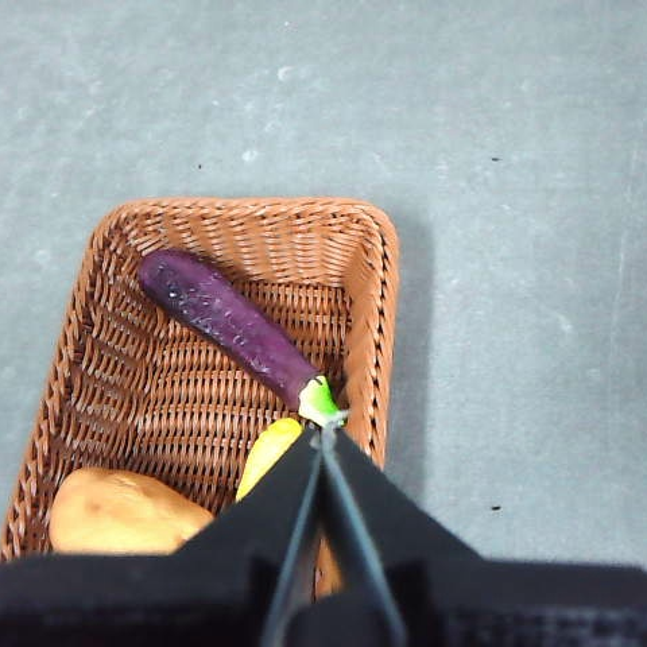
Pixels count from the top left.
Any idea how wide the purple eggplant is? A rough figure will do.

3 cm

Nearer to camera: the purple eggplant, or the tan potato?

the tan potato

